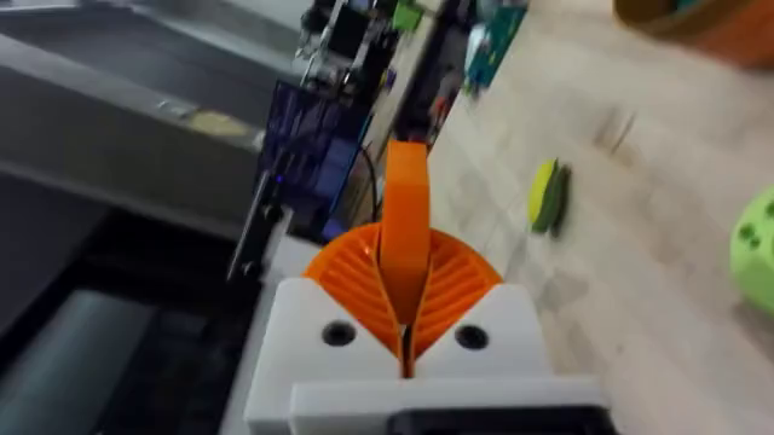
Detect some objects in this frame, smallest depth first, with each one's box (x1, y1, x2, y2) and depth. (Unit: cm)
1. yellow and green object: [527, 160, 571, 236]; 46.5 cm
2. computer monitor: [259, 81, 369, 213]; 176.6 cm

